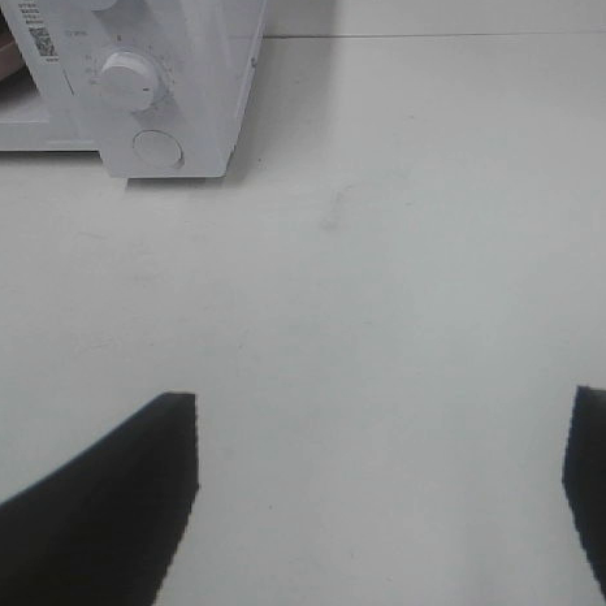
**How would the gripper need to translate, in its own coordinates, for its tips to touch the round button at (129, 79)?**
16.1 centimetres left, 3.4 centimetres up, 35.5 centimetres forward

